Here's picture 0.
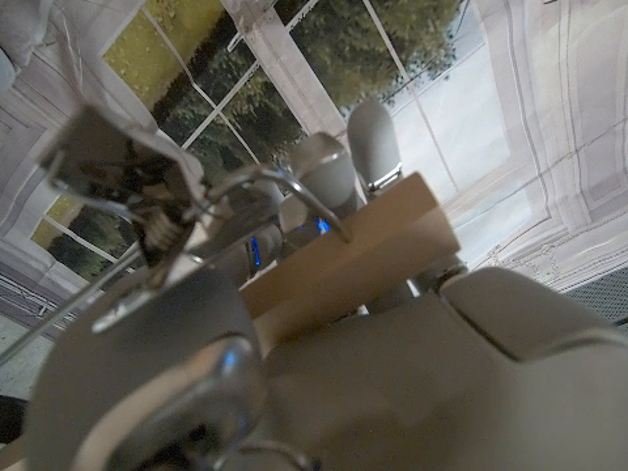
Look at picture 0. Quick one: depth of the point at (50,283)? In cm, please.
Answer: 55.4 cm
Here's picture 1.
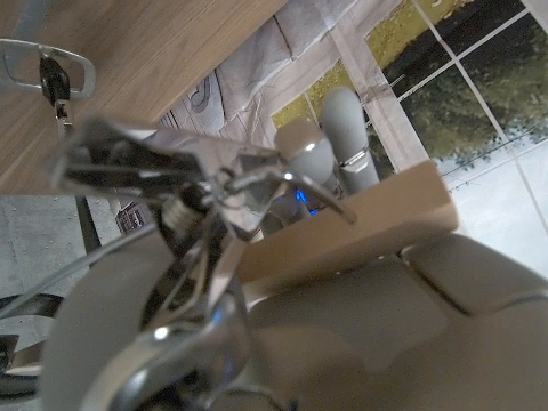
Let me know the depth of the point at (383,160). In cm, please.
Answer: 35.3 cm
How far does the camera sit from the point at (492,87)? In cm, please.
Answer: 28.0 cm
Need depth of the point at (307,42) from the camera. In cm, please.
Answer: 45.2 cm
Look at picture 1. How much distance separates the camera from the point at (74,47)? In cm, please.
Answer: 40.7 cm
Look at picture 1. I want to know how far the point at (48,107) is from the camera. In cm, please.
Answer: 48.7 cm
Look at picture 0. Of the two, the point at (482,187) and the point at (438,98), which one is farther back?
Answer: The point at (482,187)
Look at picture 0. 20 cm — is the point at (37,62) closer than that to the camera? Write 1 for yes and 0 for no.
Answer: 0
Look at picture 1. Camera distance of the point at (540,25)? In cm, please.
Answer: 25.8 cm
